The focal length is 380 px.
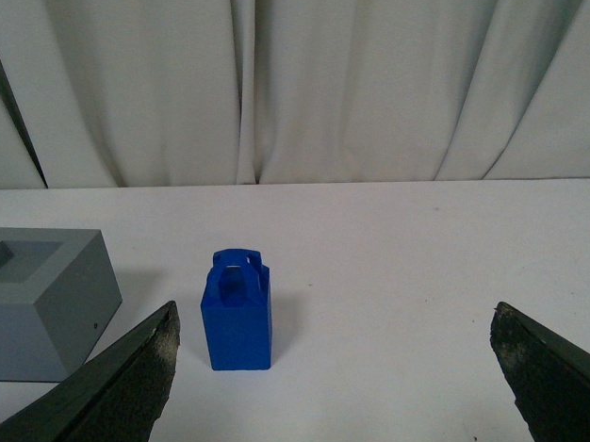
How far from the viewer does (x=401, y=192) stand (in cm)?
58.4

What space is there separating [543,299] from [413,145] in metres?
0.286

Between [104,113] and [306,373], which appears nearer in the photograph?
[306,373]

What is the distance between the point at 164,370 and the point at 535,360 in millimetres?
85

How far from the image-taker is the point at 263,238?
46.8 centimetres

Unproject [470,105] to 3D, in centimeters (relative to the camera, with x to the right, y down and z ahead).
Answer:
(24.1, -15.9, 51.2)

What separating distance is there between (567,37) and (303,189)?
0.391 metres

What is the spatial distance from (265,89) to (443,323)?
36.9cm

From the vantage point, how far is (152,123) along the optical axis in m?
0.541

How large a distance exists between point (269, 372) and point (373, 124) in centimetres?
38.6

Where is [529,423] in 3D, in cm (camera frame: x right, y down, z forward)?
(5.4, 4.7, 8.5)

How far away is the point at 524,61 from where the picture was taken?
49.1cm

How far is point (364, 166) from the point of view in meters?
0.597

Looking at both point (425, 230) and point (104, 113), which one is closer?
point (425, 230)

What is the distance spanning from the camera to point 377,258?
1.414 ft

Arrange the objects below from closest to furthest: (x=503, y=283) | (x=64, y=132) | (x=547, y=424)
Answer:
(x=547, y=424)
(x=503, y=283)
(x=64, y=132)

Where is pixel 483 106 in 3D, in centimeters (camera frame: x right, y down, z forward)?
(26.0, -15.9, 51.5)

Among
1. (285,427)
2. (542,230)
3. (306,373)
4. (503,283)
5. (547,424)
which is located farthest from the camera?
(542,230)

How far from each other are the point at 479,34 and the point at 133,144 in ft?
1.637

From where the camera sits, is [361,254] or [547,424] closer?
[547,424]

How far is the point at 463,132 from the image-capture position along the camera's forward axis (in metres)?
0.544

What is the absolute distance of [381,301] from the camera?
0.368 metres

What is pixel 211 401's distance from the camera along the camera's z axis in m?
0.273
